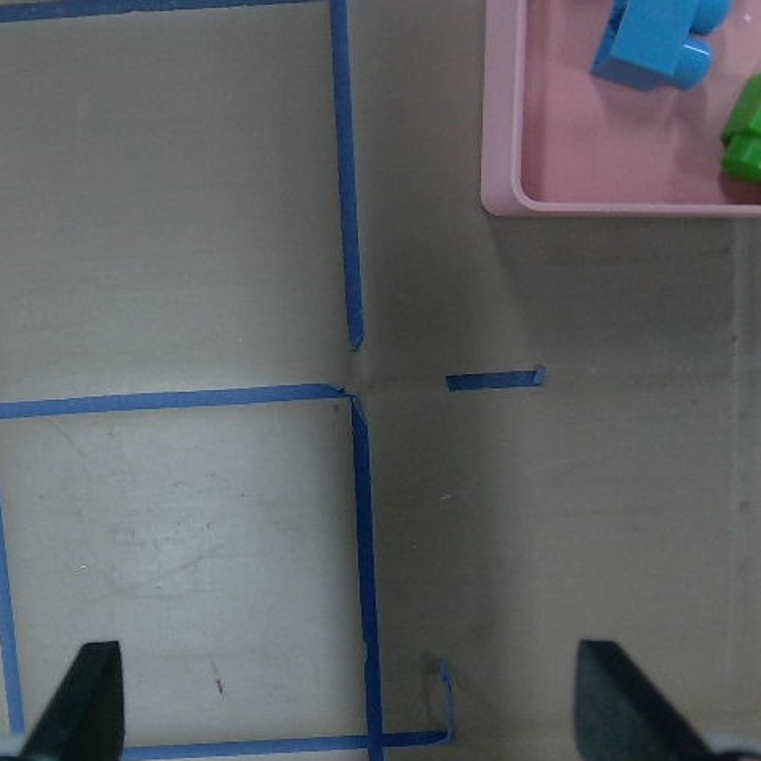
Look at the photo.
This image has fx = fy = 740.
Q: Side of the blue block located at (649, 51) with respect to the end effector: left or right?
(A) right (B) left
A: A
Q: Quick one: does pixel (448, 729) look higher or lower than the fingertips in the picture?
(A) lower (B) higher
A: A
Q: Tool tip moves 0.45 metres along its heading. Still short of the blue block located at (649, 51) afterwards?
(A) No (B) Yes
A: A
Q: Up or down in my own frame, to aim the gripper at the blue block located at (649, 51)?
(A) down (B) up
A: B
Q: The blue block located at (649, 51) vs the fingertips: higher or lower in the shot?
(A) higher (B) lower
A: A
